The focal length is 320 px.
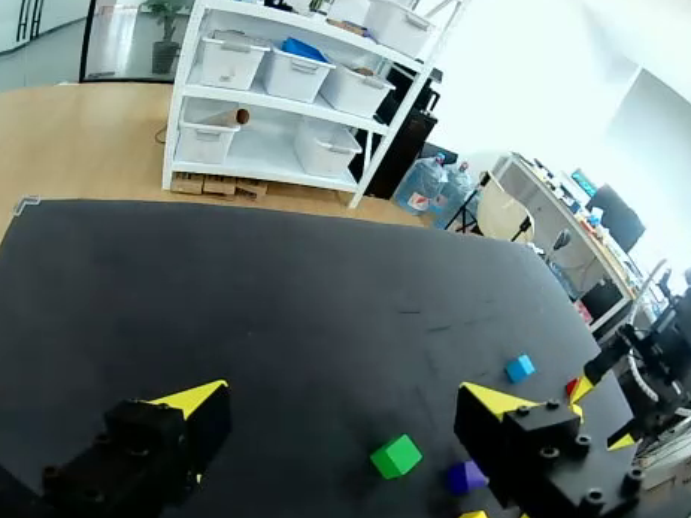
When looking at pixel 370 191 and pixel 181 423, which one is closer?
pixel 181 423

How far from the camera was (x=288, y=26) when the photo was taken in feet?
4.420

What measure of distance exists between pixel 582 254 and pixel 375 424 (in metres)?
2.878

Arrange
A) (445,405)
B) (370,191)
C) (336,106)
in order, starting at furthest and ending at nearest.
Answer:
(370,191), (336,106), (445,405)

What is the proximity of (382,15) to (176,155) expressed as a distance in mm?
1187

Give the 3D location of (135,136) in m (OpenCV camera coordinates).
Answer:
(-1.319, -0.789, 1.551)

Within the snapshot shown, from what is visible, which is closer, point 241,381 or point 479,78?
point 241,381

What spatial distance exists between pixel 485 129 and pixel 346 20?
1.768 meters

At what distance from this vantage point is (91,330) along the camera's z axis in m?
0.218

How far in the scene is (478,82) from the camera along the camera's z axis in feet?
7.099

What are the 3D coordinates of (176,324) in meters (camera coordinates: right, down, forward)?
(-0.163, 0.062, 0.268)

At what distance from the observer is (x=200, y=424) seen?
0.260 feet

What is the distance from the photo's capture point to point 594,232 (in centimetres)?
177.5

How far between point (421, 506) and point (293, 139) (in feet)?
6.421

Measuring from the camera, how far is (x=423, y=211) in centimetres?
217.9

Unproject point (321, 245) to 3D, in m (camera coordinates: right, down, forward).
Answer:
(-0.033, -0.019, 0.437)

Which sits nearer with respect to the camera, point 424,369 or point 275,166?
point 424,369

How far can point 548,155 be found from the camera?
2.837 m

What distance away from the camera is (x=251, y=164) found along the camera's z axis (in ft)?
4.961

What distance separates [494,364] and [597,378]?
0.185m

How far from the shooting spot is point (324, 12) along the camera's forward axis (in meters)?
1.125

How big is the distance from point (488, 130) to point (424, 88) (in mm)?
1188

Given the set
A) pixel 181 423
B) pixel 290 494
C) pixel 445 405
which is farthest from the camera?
pixel 445 405
